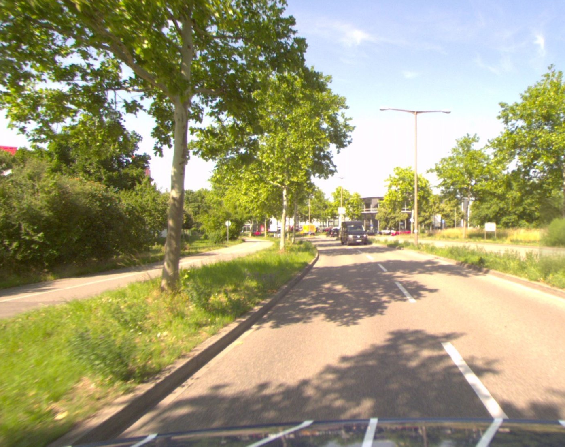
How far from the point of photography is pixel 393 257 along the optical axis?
1981cm

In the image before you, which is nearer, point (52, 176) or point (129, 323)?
point (129, 323)

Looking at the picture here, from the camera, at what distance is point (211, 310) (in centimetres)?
764

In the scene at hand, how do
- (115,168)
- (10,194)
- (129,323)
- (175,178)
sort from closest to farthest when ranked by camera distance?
1. (129,323)
2. (175,178)
3. (10,194)
4. (115,168)

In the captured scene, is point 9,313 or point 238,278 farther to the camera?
point 238,278

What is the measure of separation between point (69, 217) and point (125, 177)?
14.6 meters

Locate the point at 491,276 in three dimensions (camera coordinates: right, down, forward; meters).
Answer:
(6.46, 1.64, 10.09)

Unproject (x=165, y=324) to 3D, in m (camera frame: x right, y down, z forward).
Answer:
(-1.81, 1.71, 6.85)

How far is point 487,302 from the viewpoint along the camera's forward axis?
721 centimetres

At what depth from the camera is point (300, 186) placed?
35.2 metres

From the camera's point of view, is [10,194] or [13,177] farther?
[13,177]

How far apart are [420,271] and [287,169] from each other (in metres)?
10.1

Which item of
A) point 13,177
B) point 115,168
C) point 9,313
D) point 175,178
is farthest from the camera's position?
point 115,168

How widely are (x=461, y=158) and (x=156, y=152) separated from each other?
29.9 m

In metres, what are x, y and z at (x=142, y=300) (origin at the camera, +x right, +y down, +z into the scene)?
(-2.85, 1.70, 9.07)

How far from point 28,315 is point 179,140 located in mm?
4608

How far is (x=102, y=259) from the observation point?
18.1 metres

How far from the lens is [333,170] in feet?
82.2

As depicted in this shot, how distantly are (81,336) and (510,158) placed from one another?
24.0 metres

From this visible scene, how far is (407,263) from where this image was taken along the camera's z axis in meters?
16.6

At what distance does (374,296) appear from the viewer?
9.03m

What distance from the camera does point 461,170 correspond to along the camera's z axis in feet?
115

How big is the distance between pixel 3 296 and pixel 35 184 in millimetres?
3747
